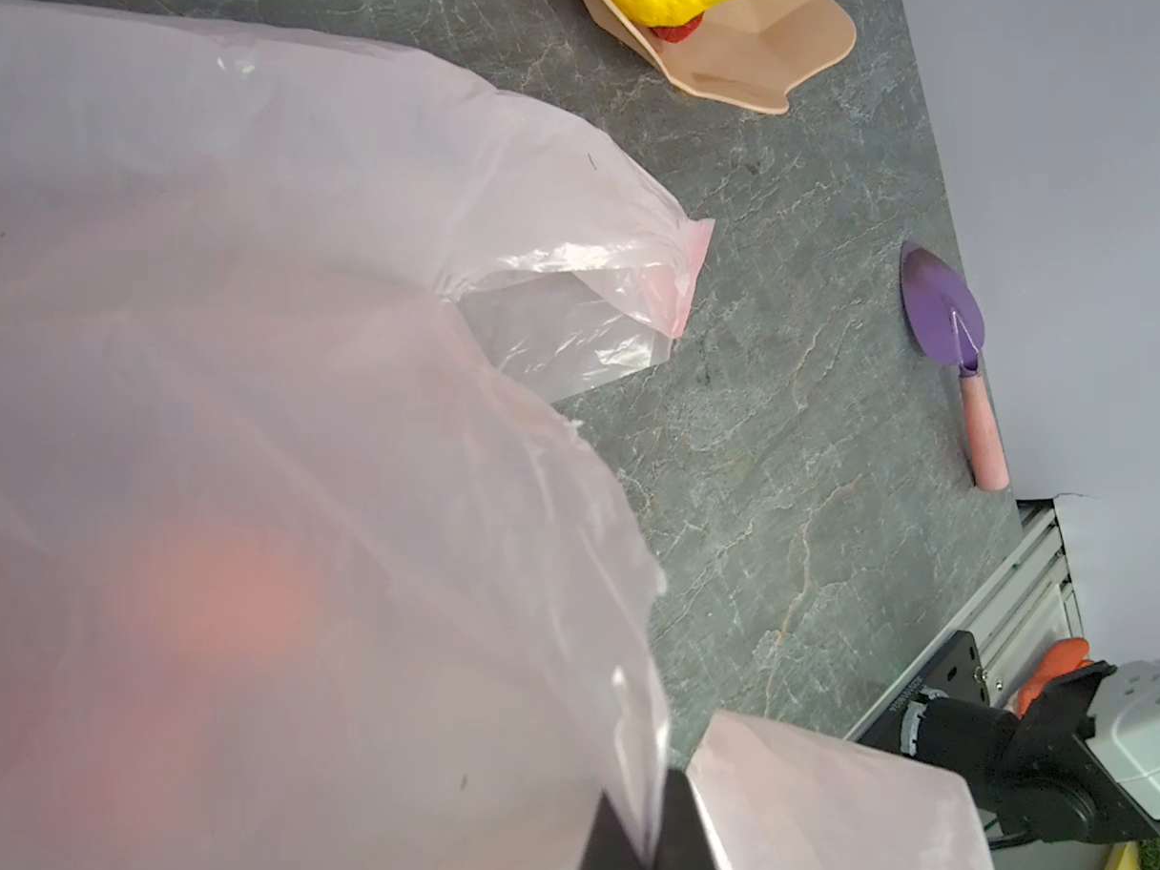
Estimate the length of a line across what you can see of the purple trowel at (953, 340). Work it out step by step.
Actual size ≈ 19.8 cm
Opposite edges: (913, 243), (1007, 467)
Apparent size = sqrt((1007 - 913)^2 + (467 - 243)^2) = 243 px
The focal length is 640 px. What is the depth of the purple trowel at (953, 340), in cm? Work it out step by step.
Depth = focal length * actual size / apparent size = 640 * 19.8 / 243 = 52.1 cm
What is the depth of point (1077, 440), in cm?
61.0
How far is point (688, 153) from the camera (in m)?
0.389
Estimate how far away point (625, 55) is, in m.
0.365
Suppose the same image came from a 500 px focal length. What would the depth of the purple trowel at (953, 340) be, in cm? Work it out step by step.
Depth = focal length * actual size / apparent size = 500 * 19.8 / 243 = 40.7 cm
